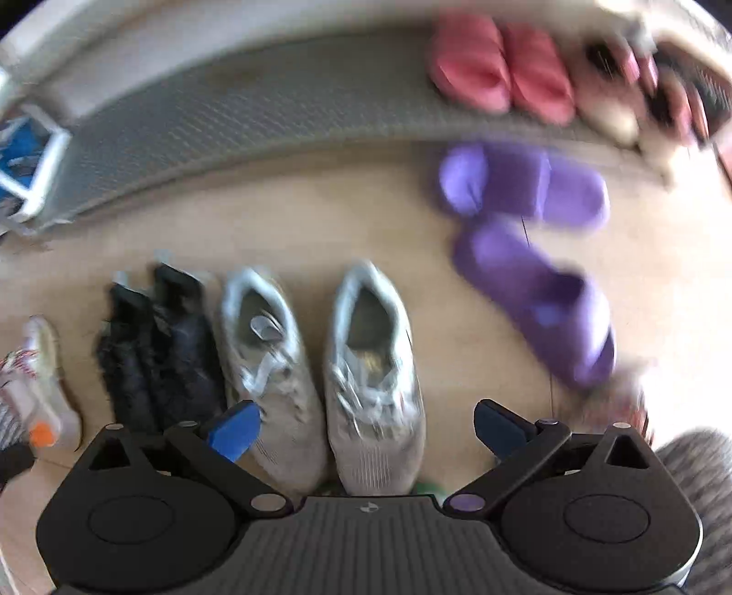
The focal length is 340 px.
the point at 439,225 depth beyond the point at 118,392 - 108 mm
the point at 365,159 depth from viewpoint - 425 mm
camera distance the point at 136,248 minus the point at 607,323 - 105 mm
